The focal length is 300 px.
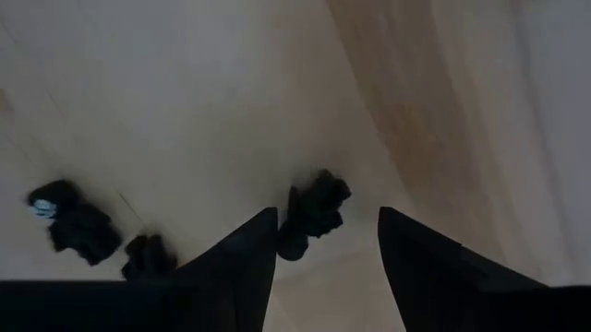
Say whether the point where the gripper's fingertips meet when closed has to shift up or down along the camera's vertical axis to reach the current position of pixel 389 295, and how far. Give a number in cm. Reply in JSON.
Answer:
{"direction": "down", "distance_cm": 3.6}

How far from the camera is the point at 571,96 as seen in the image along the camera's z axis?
97 mm

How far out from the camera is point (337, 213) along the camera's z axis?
0.112m

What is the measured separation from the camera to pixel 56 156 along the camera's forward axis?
110mm

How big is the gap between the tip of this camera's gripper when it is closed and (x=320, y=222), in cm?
0.3

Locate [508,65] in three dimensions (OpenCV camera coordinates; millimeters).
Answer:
(67, -33, 95)

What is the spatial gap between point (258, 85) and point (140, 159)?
5.2cm

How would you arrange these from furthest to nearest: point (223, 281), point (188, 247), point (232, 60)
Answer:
1. point (188, 247)
2. point (232, 60)
3. point (223, 281)

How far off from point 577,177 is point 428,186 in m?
0.053

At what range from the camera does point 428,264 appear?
0.071 metres

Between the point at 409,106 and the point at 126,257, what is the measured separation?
12.6 centimetres

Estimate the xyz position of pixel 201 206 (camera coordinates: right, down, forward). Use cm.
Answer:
(-3.7, 1.5, 11.6)

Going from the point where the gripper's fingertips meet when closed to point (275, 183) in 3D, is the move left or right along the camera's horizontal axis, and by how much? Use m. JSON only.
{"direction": "left", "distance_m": 0.019}

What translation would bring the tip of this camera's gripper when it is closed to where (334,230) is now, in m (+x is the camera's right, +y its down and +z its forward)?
(0.004, 0.006, 0.009)

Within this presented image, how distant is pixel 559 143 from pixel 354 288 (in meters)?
0.093

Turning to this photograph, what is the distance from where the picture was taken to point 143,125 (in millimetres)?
105

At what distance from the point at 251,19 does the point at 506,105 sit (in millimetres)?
88

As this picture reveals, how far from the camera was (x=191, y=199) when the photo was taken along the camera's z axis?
0.377 feet

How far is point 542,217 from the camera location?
0.113 meters

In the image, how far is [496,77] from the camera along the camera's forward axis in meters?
0.096

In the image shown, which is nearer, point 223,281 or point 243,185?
point 223,281

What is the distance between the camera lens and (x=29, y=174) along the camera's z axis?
0.371ft

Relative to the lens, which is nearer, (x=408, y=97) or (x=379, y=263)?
(x=408, y=97)

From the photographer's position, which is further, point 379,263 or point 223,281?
point 379,263

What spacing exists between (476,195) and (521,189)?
0.016 meters

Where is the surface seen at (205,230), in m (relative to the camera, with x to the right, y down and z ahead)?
(-0.037, 0.025, 0.120)

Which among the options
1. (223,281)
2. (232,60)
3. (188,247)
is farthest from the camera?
(188,247)
